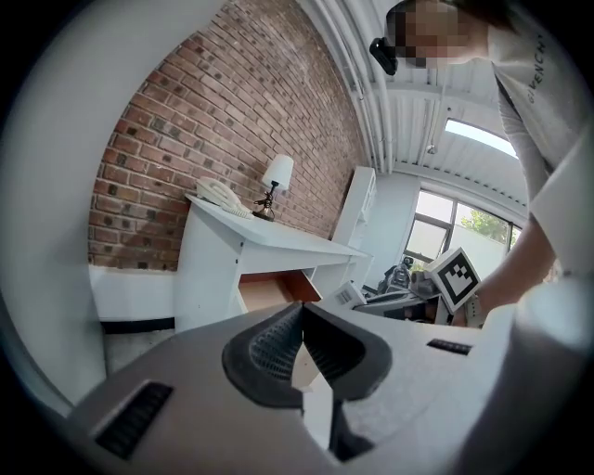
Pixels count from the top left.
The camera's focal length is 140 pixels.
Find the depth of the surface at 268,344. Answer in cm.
Around 6.2 centimeters

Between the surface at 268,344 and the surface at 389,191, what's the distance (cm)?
Around 337.8 centimeters

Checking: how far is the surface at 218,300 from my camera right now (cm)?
Around 25.7 centimeters

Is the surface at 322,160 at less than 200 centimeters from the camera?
Yes

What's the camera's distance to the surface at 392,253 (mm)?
Around 2507 millimeters

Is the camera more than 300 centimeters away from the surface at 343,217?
No

